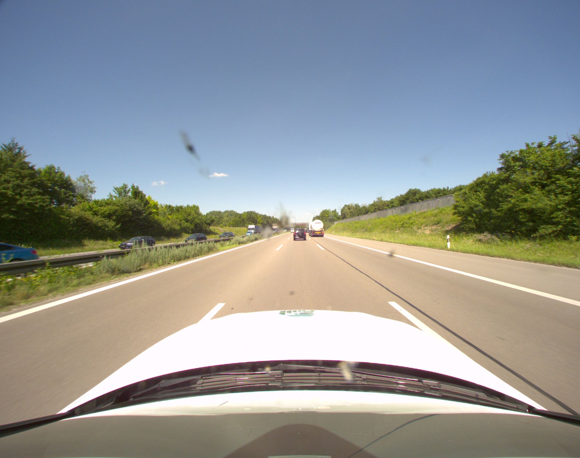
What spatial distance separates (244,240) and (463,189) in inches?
881

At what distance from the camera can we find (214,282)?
6.31m

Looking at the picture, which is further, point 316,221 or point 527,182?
point 316,221

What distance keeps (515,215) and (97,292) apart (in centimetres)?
2137

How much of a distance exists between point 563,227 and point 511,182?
500 cm

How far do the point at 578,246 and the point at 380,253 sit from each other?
29.6ft

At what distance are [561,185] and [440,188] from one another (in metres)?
73.0

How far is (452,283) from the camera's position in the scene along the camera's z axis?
593 centimetres

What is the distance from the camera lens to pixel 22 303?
474 centimetres

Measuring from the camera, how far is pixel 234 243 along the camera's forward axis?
22511 mm

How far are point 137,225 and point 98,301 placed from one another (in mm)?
43992

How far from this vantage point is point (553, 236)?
1207cm

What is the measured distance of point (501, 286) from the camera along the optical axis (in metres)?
5.56

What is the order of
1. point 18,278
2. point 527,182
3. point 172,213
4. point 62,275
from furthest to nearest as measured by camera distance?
point 172,213, point 527,182, point 62,275, point 18,278

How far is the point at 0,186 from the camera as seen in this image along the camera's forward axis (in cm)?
2168

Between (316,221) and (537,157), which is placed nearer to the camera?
(537,157)

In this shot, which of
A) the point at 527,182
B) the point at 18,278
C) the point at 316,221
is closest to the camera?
the point at 18,278

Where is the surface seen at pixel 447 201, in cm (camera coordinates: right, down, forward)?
(1934, -331, 2729)

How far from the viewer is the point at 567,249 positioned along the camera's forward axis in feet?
35.6

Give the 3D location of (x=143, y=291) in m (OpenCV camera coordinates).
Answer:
(-3.87, 1.61, 5.58)

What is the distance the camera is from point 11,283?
5531mm

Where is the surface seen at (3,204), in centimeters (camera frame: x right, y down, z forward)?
(-2873, -229, 2144)
